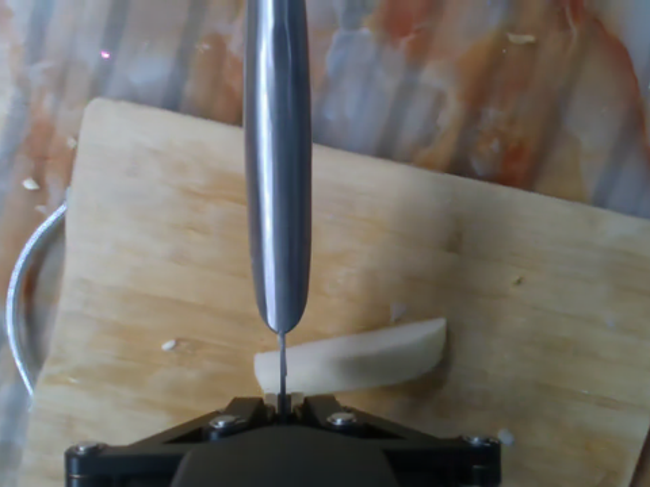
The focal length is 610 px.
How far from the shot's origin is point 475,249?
32.7 centimetres

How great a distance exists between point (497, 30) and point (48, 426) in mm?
328

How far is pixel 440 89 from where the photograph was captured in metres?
0.331

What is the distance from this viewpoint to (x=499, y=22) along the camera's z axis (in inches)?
12.85

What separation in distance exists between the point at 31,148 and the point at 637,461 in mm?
377

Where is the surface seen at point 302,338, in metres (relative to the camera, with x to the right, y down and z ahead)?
(-0.012, 0.052, 0.333)

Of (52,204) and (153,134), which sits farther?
(52,204)

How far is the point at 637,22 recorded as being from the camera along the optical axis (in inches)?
12.90

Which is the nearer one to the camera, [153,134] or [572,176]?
[153,134]

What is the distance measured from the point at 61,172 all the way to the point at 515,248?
0.818 feet

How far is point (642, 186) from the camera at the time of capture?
34.1 centimetres

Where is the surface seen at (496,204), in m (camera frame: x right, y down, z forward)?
(0.089, -0.020, 0.324)

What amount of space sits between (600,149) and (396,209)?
0.381ft

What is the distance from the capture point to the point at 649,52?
0.330 meters

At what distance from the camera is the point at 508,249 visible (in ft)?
1.073

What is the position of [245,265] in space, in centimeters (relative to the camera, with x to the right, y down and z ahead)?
(-4.3, 1.2, 32.6)

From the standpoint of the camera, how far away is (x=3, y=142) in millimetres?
331

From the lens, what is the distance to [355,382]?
0.325 metres

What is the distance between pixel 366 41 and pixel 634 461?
0.273 m
